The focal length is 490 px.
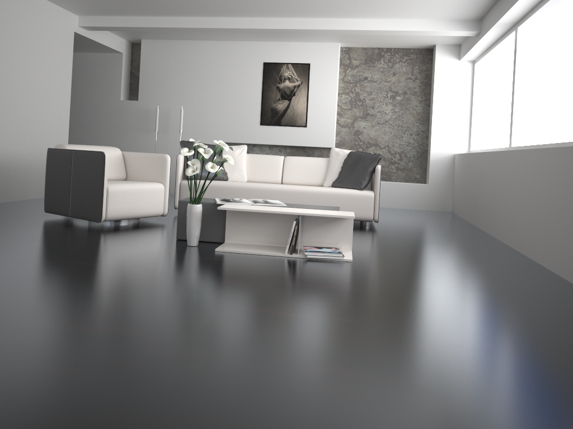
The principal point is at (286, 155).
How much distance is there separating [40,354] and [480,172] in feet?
16.6

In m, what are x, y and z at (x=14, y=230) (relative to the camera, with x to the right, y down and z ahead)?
(-2.14, 0.60, 3.88)

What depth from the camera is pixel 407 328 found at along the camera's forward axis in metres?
2.10

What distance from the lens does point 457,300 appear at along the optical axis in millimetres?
2564

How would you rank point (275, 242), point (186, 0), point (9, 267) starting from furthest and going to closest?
point (186, 0) → point (275, 242) → point (9, 267)

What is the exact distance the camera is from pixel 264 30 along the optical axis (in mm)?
6544

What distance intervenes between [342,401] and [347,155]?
444cm

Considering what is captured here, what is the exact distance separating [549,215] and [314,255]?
172 centimetres

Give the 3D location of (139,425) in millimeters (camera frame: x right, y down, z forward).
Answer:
(-374, 689, 1253)

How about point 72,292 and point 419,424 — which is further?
point 72,292

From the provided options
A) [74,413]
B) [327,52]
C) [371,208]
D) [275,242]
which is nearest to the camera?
[74,413]

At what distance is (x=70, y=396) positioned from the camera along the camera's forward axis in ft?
4.53

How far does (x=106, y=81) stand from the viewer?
822cm

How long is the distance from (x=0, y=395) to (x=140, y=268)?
5.01 ft

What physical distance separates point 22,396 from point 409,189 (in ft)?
21.7

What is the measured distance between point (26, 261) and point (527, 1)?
461cm

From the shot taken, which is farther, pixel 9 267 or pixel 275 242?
pixel 275 242

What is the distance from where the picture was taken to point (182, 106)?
315 inches

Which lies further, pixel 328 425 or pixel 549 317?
pixel 549 317

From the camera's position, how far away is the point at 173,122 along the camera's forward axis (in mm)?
8039

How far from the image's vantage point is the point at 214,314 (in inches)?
84.5

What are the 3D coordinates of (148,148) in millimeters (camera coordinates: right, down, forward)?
(-2277, -109, 8099)

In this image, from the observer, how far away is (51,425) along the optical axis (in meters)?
1.23
